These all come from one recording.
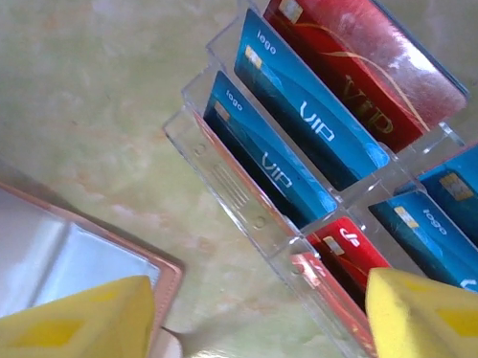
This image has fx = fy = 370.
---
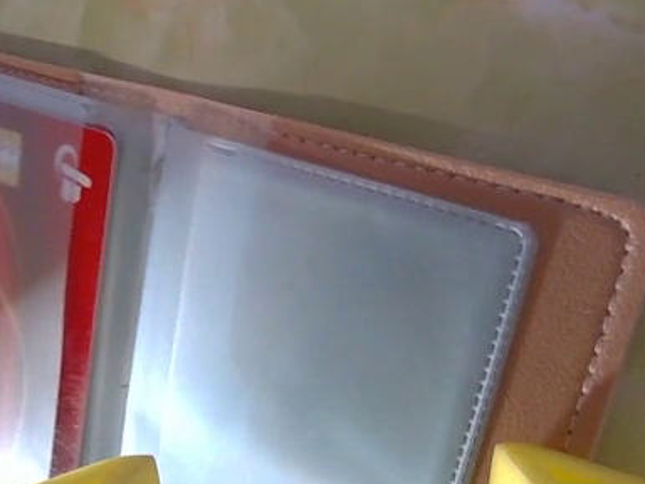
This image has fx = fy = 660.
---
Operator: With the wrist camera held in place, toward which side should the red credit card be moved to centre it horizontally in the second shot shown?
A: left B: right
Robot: B: right
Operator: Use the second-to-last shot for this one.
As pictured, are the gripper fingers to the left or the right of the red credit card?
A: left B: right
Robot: A: left
